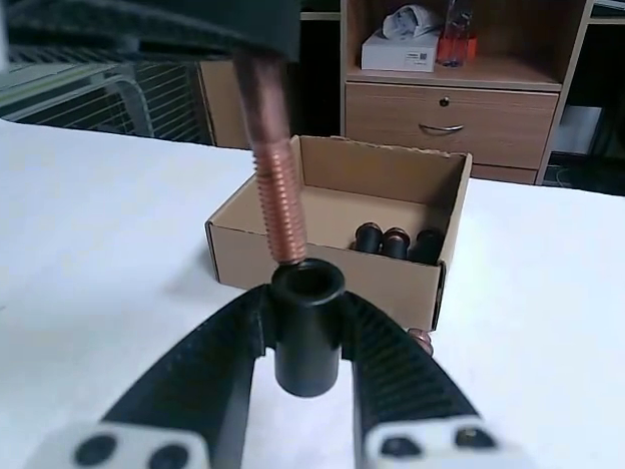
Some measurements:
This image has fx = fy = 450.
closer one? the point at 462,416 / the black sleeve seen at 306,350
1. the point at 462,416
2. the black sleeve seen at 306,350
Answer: 1
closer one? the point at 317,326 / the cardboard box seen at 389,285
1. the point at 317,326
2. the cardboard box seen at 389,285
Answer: 1
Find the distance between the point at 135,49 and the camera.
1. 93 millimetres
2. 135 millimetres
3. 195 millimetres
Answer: 1
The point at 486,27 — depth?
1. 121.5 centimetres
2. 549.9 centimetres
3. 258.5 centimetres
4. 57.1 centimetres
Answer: 1
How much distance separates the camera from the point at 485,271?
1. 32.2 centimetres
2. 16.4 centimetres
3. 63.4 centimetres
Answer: 1
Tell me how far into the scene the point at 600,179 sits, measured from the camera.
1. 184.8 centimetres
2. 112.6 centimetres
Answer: 1
